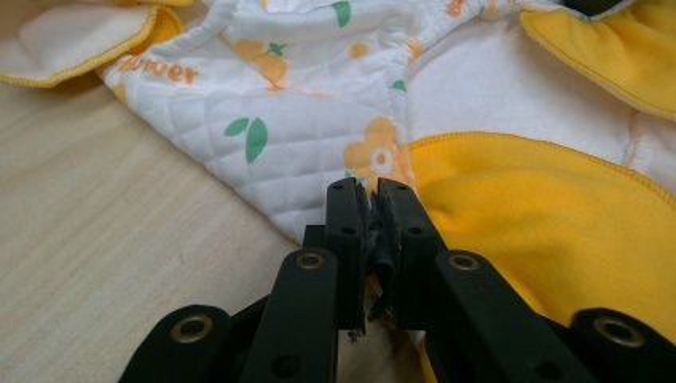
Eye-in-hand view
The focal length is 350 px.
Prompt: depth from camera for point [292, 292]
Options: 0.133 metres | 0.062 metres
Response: 0.062 metres

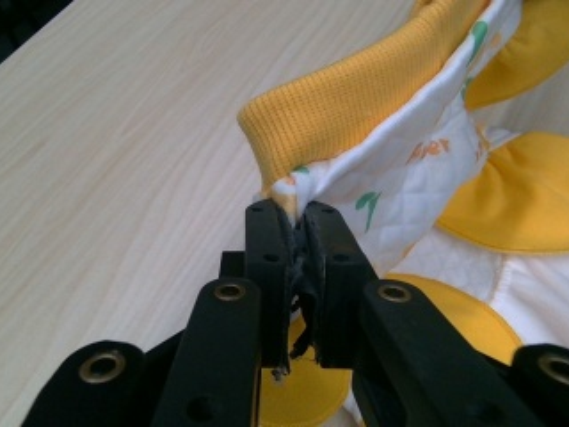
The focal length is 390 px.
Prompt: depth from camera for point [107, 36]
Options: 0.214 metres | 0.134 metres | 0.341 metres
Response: 0.341 metres

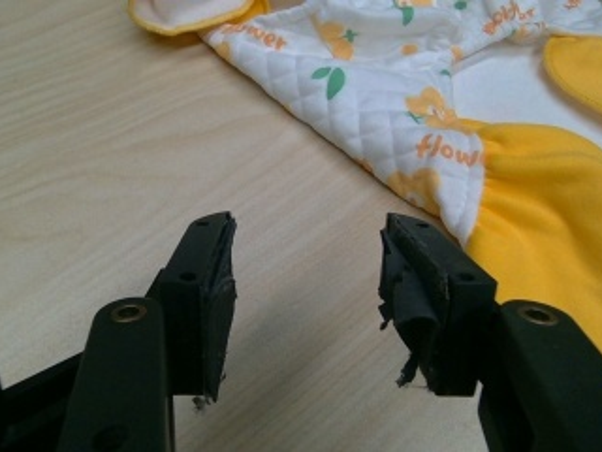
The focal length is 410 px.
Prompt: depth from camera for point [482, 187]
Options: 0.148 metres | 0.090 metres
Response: 0.148 metres

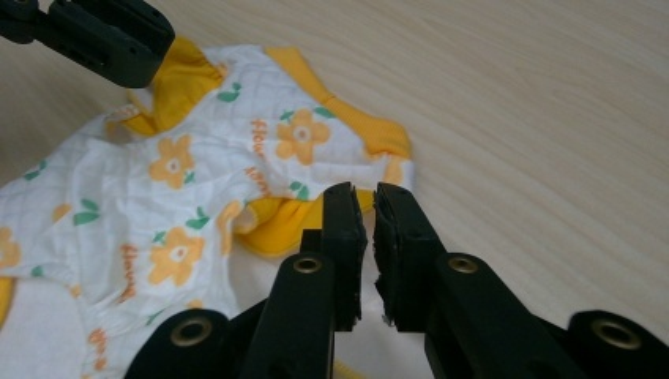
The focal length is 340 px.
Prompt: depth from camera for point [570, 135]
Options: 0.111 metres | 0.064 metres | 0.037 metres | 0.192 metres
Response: 0.192 metres

